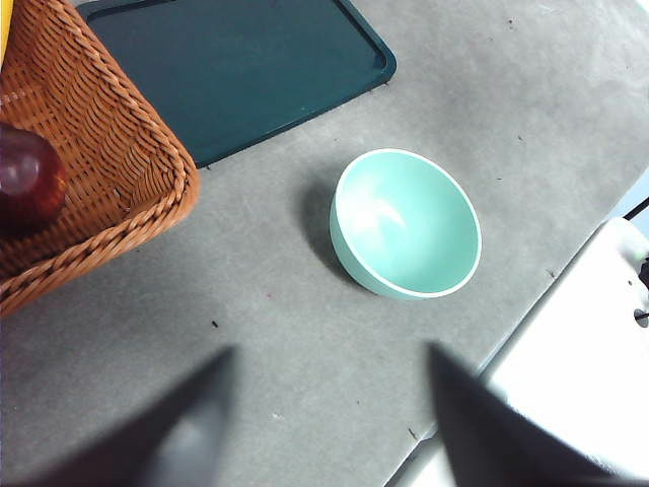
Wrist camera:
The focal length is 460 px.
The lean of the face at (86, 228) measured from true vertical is 89°.
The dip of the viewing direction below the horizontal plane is 58°.
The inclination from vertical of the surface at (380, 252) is 86°.
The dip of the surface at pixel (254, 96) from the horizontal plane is 0°.
